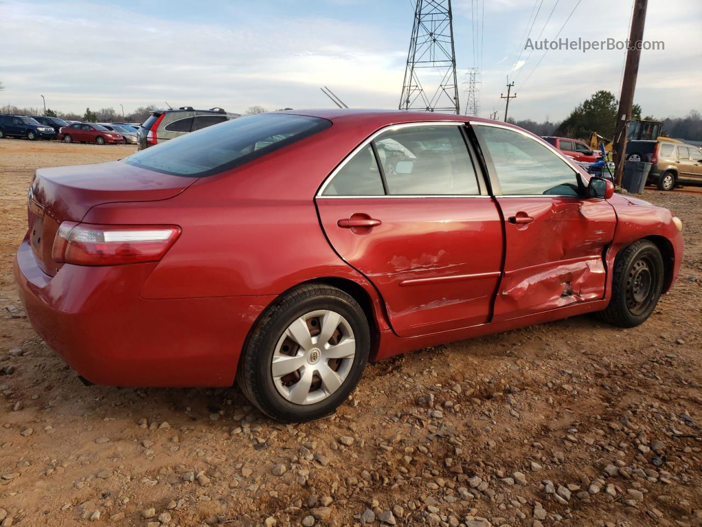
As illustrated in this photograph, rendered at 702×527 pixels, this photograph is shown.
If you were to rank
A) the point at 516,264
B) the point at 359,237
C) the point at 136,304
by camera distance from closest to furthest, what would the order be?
1. the point at 136,304
2. the point at 359,237
3. the point at 516,264

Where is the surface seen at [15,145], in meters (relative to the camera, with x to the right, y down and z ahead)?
(-17.39, -6.09, 27.64)

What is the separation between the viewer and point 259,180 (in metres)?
2.49

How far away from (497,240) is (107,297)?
7.03 feet

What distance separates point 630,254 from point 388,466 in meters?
2.69

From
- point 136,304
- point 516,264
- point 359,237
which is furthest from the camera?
point 516,264

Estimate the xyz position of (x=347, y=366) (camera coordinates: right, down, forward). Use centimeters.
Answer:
(-2, 53, 274)

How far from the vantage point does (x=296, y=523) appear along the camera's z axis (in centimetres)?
207

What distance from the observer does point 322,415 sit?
108 inches

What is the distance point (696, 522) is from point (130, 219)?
2.58 meters

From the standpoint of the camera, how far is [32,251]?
2680 millimetres

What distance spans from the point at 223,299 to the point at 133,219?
0.49m

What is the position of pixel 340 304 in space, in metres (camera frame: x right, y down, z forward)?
(-0.05, 0.20, 2.62)

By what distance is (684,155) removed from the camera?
62.7ft

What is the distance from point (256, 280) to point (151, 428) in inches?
38.6

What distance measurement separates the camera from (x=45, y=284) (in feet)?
7.68

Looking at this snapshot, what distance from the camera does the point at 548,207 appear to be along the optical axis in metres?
3.47

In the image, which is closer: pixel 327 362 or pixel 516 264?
pixel 327 362

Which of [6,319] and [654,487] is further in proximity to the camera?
[6,319]

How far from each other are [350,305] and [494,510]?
1098 millimetres

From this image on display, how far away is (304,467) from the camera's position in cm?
241

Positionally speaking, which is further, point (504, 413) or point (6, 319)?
point (6, 319)

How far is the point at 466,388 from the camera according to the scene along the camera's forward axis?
3.19 metres
